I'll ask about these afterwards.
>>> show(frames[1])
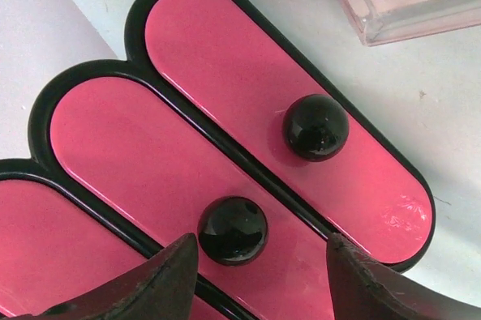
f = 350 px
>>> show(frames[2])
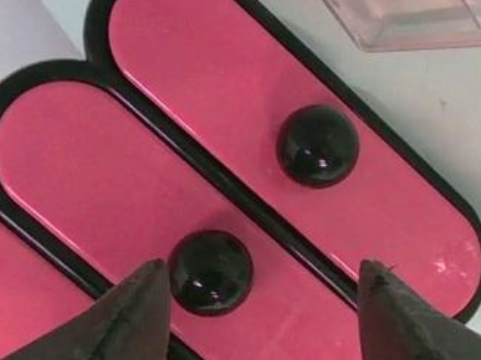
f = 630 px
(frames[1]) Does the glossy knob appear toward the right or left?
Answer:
right
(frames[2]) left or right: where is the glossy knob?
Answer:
right
